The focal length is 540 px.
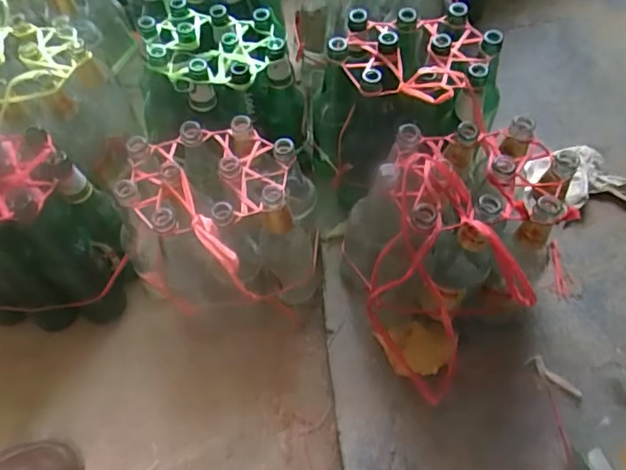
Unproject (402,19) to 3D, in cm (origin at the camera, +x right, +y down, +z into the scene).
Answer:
(12.3, -29.3, 73.2)

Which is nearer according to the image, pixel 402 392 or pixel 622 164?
pixel 402 392

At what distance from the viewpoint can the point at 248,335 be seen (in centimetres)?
82.5

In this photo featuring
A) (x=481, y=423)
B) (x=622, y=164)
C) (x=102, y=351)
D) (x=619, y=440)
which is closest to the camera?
(x=619, y=440)

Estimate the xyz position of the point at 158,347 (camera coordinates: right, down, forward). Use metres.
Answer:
(-0.236, 0.171, 0.821)

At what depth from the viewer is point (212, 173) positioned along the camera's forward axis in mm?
753

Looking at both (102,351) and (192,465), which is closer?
(192,465)

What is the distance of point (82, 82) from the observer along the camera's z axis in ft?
2.732

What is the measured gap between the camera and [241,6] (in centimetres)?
88.9

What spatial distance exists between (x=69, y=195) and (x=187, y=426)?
0.355 meters

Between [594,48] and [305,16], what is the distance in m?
0.586

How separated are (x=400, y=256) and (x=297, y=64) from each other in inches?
22.12

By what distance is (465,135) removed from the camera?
2.086 feet

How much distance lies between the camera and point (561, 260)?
0.823 m

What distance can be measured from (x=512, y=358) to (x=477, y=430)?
11.6 centimetres

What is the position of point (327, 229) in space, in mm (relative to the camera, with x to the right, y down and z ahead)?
(24, -9, 866)

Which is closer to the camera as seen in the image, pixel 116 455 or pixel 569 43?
pixel 116 455

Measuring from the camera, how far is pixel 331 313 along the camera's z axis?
81.2cm

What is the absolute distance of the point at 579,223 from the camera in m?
0.847

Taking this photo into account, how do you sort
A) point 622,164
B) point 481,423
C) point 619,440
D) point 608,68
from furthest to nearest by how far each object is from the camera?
point 608,68 → point 622,164 → point 481,423 → point 619,440

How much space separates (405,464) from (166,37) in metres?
0.688

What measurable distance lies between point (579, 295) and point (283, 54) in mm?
556

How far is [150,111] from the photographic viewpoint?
86.7 cm
